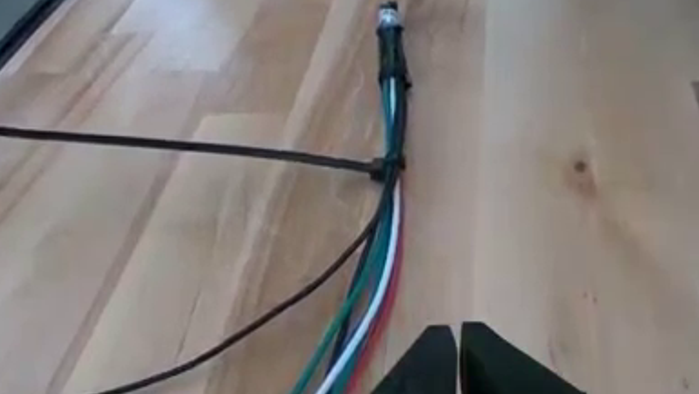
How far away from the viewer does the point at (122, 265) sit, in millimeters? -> 232 mm.
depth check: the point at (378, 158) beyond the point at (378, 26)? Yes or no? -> No.
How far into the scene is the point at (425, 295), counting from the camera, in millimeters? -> 197 mm.
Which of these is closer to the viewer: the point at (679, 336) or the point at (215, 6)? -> The point at (679, 336).
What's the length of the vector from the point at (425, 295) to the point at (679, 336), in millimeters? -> 81 mm.
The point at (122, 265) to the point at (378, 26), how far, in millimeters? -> 180 mm.
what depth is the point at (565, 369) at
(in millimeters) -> 169 mm.
